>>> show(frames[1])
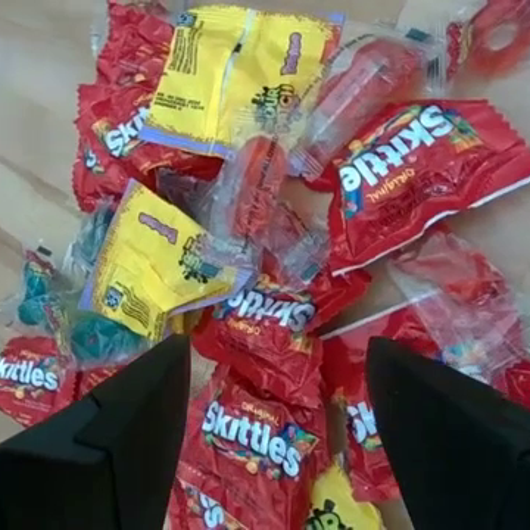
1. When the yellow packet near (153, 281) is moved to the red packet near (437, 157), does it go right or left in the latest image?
Right.
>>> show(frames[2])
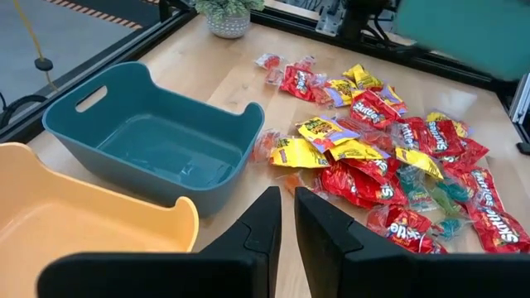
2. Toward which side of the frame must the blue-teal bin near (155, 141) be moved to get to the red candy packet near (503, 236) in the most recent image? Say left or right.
Right.
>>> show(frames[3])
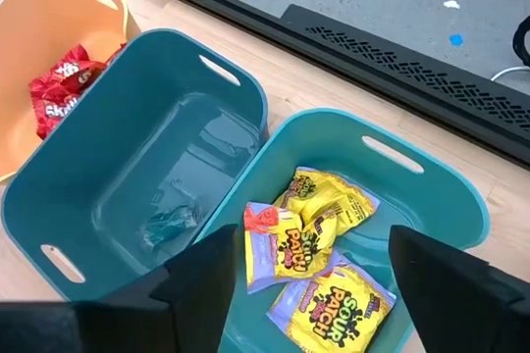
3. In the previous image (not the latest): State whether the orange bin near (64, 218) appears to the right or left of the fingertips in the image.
Left.
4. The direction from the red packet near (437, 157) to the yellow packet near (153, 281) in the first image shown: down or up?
Down.
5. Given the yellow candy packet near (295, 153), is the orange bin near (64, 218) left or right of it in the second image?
Left.
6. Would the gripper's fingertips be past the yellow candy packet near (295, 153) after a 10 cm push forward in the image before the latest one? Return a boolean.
False
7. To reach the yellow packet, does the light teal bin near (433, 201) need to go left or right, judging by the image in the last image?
Left.
